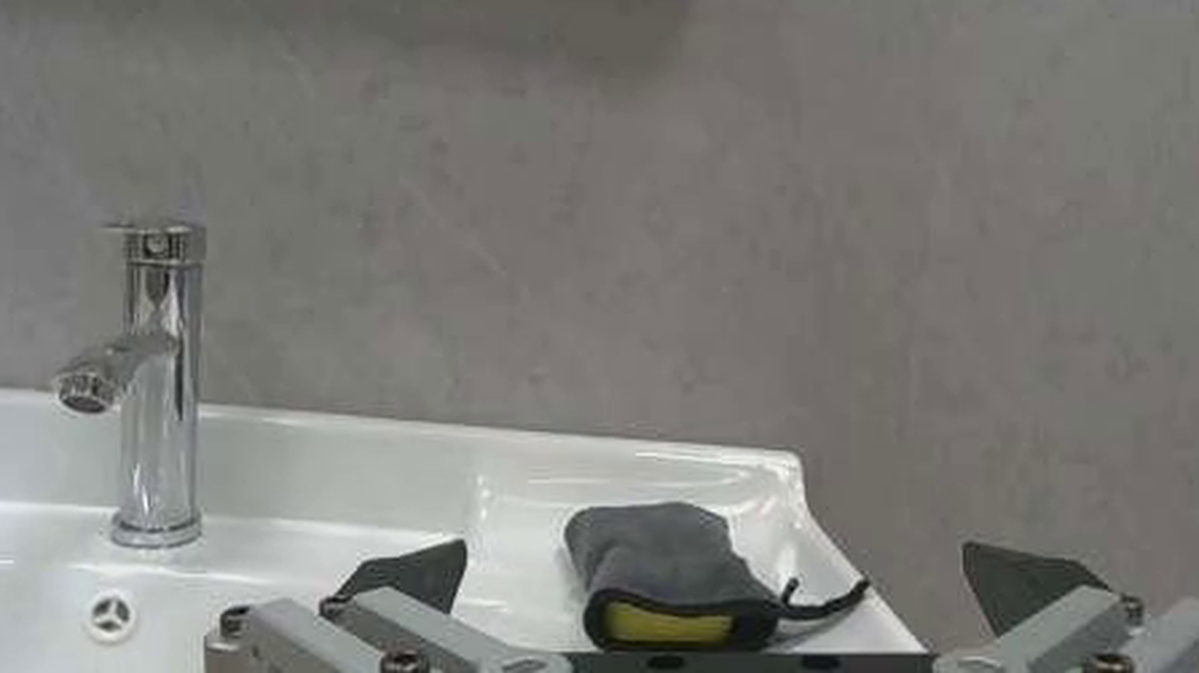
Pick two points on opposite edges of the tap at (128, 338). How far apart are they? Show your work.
Physical size ≈ 19.2 cm
Opposite edges: (125, 545), (131, 223)
Size in pixels = √((131 - 125)² + (545 - 223)²) = 322 px
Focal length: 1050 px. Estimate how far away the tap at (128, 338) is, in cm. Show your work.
Depth = focal length × physical size / size in pixels = 1050 × 19.2 / 322 = 62.6 cm
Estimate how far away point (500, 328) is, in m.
0.72
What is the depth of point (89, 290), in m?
0.68
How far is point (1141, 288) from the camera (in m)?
0.77
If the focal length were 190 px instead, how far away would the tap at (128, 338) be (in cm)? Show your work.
Depth = focal length × physical size / size in pixels = 190 × 19.2 / 322 = 11.3 cm
